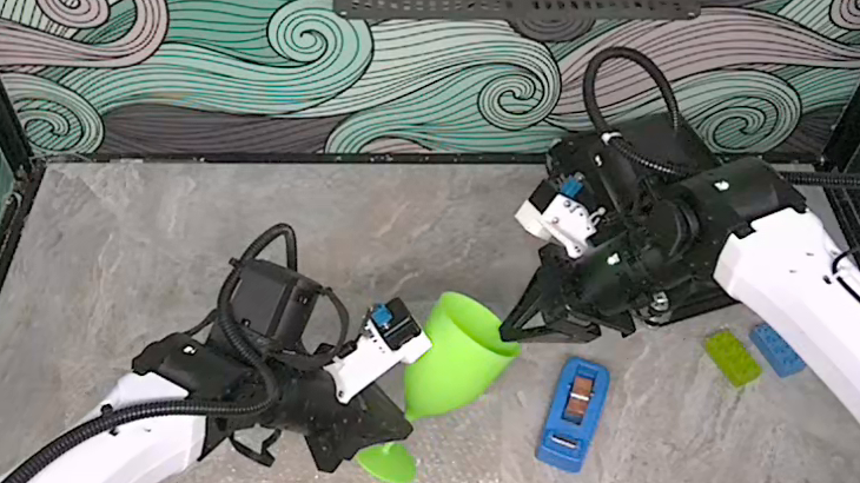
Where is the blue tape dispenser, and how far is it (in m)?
(575, 408), 0.936 m
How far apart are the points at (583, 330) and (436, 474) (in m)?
0.305
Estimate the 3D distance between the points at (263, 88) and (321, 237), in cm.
23.0
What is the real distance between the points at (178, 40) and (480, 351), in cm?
65.6
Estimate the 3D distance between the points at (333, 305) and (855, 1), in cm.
83.2
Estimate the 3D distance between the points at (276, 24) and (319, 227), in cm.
27.4
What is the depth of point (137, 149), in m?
1.273
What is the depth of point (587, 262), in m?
0.706
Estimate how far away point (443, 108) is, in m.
1.226
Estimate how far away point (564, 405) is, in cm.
94.1
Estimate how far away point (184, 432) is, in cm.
56.2
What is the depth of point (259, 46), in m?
1.148
